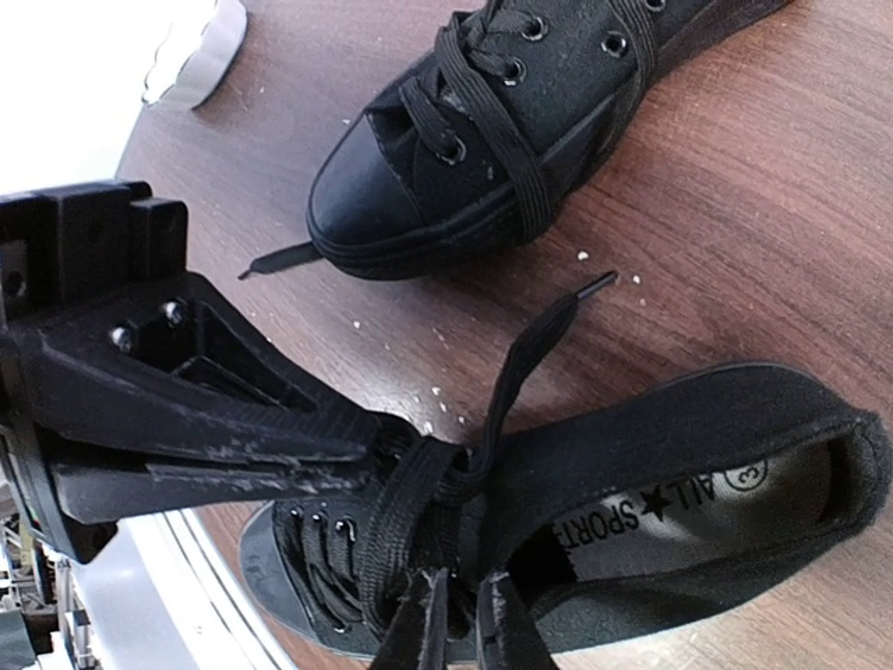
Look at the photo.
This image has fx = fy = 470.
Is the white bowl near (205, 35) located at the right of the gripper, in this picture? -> Nope.
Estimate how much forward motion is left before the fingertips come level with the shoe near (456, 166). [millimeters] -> The axial distance from the jaws to the shoe near (456, 166) is 91 mm.
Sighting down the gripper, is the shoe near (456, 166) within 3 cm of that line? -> Nope.
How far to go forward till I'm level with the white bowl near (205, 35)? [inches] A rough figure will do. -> In the gripper's forward direction, the gap from the tips to the white bowl near (205, 35) measures 13 in.
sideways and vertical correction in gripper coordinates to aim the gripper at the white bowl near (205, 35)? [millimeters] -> To center the white bowl near (205, 35) on the tool axis, the gripper moves 213 mm to the left and 194 mm up.
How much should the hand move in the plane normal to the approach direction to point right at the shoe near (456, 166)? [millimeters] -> In the gripper's frame, pointing the fingers straight at the shoe near (456, 166) calls for a shift of 1 mm to the left and 77 mm up.
